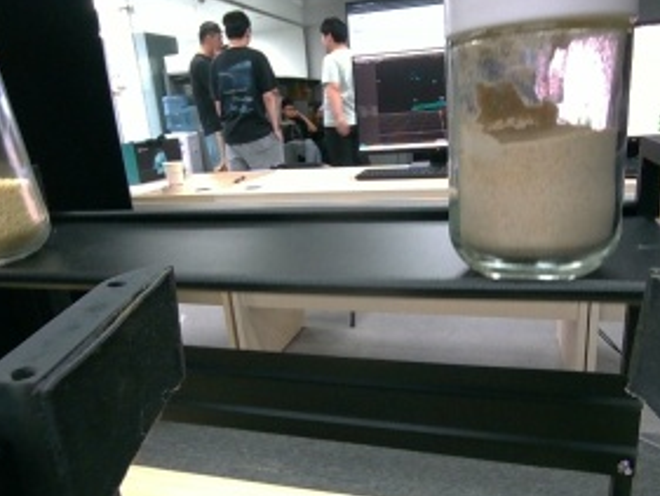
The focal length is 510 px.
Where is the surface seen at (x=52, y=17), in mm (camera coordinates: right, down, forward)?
(-638, -531, 1209)

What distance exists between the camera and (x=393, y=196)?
1516 millimetres

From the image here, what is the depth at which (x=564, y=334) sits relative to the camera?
155.7 centimetres

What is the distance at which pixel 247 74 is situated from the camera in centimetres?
295.4

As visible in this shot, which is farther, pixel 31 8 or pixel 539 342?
pixel 539 342

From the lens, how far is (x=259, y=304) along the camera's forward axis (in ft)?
5.887

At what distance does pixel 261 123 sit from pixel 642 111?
2021 millimetres

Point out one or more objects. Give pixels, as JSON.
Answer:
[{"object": "pale-grain jar", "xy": [539, 123]}]

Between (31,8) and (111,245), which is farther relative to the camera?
(31,8)

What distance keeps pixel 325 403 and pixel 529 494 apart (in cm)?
119.9

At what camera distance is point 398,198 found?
1.514m

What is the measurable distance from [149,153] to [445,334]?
1425mm

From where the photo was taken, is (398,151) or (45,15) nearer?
(45,15)

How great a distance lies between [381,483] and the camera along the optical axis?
1.340 meters

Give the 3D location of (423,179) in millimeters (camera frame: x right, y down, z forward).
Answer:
(303, -219, 1632)

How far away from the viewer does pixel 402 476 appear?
4.450 feet

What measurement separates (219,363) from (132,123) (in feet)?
16.642

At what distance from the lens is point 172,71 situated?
16.521ft
